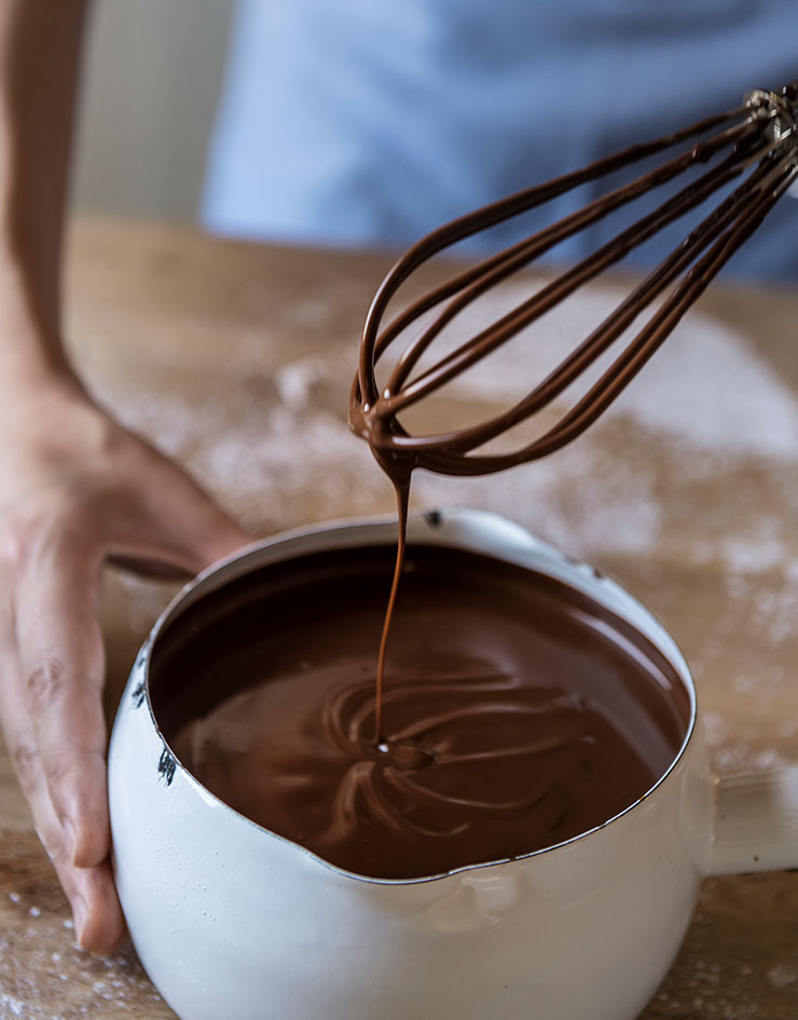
A string stretched from the melted chocolate located at 452,709 to point 742,600 would measure 6.7 inches.
From where the picture was taken, the melted chocolate located at 452,709 is about 18.1 inches away.
From where the picture was taken, point 434,840 is about 16.5 inches away.
The scene depth at point 742,600 is 23.5 inches.
From the viewpoint of this photo, point 54,683 is 18.8 inches away.
Along the camera's viewing axis, point 776,854 is 17.1 inches out.
